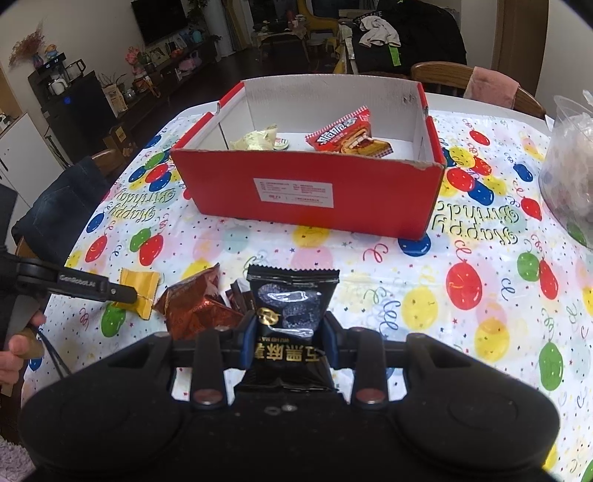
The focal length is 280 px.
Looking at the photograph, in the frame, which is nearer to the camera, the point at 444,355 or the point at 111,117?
the point at 444,355

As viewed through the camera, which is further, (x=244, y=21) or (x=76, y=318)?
(x=244, y=21)

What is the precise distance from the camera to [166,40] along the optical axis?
262.9 cm

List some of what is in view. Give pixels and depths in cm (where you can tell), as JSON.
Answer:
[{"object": "red cardboard box", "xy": [308, 189], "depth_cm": 26.6}, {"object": "clear plastic bag", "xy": [571, 178]}, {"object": "pale packet", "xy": [256, 139], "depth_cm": 33.3}, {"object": "red snack bag", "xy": [348, 135], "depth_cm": 31.1}, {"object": "black snack packet", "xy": [291, 308], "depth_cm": 12.1}]

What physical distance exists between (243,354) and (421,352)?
6.1 cm

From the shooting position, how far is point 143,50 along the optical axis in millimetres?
2320

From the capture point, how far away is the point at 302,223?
316 millimetres

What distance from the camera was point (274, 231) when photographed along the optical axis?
1.053ft

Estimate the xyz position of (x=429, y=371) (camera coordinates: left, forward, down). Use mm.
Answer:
(-38, 64, 32)

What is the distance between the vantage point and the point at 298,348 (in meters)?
0.121

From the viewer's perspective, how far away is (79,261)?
35.5 centimetres

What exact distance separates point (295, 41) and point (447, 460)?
3.840 meters

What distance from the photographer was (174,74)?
8.610 feet

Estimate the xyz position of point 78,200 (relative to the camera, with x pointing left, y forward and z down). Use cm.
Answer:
(51.5, 51.5, -12.8)

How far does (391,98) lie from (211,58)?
13.994 feet

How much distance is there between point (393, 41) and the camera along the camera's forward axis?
1.301m

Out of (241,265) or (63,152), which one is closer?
(241,265)

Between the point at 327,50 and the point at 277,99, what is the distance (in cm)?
348.6
